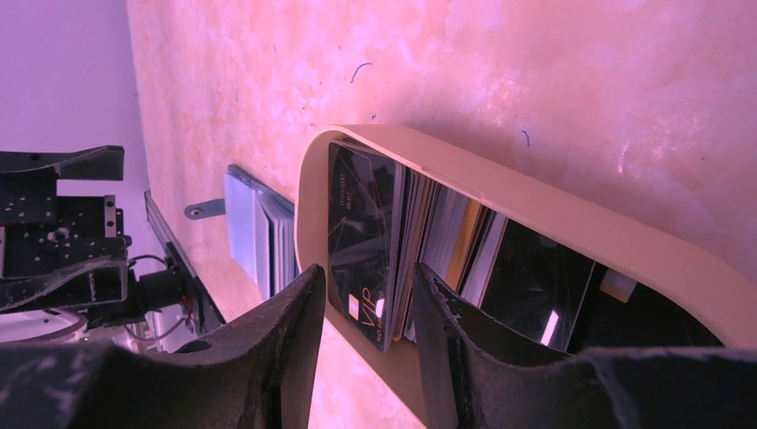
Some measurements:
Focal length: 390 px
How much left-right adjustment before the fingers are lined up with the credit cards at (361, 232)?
3 millimeters left
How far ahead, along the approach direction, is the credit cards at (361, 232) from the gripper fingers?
~22 millimeters
